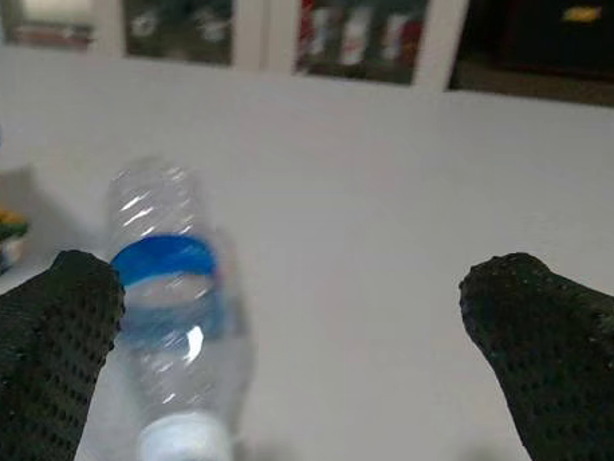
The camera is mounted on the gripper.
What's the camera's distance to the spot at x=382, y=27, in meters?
0.978m
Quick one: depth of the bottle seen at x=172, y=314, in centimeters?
20.9cm
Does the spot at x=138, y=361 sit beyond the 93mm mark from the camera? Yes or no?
yes
